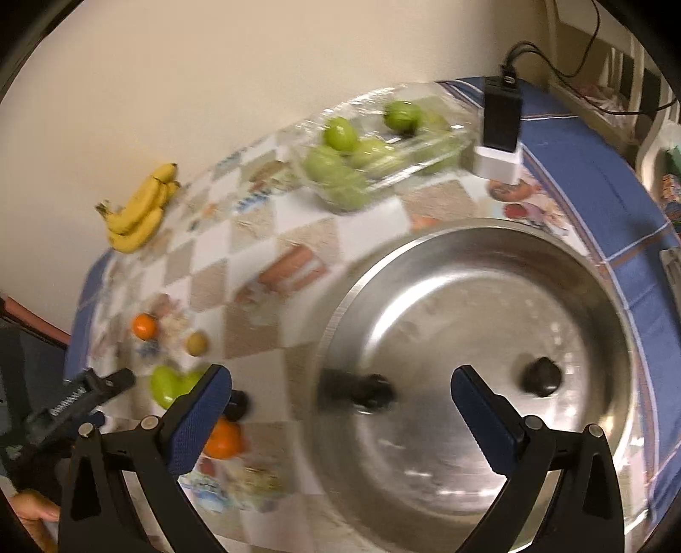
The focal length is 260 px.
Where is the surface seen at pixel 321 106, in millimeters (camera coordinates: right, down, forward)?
(-30, -314, 359)

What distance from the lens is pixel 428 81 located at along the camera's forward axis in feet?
1.066

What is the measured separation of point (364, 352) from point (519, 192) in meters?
0.209

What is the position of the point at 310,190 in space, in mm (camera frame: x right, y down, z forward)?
(-32, -116, 281)

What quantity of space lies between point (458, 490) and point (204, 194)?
0.496 m

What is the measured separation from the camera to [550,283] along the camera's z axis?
14.7 centimetres

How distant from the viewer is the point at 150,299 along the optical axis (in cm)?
31.2

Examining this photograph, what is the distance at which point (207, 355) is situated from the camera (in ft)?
0.772

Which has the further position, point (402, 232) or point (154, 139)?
point (154, 139)

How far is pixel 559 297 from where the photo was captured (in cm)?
14.3

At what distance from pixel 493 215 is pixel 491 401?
0.602 feet

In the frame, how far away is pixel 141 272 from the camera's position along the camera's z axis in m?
0.357

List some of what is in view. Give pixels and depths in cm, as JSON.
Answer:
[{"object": "black charger", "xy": [502, 121], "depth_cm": 15.7}, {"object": "steel bowl", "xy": [490, 272], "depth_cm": 17.3}]

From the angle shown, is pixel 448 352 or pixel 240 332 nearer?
pixel 448 352

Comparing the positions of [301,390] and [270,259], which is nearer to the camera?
[301,390]

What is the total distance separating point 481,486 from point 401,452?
65mm

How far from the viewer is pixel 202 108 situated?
31.9cm

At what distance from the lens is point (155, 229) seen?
39.9 centimetres
